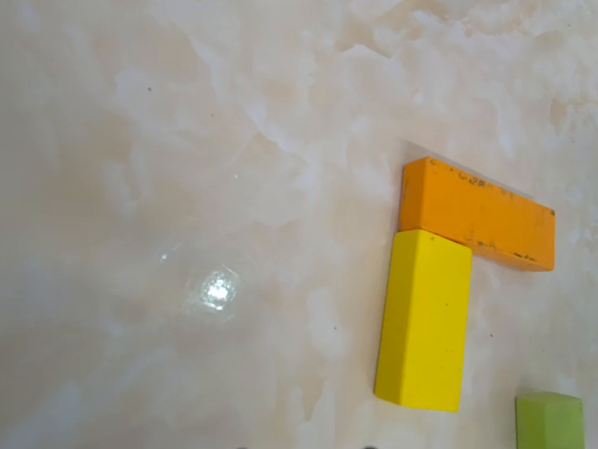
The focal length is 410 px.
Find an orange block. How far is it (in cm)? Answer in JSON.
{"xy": [476, 211], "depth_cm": 17.1}
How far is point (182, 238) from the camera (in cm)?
12.5
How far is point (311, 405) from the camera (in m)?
0.141
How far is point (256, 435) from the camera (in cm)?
13.0
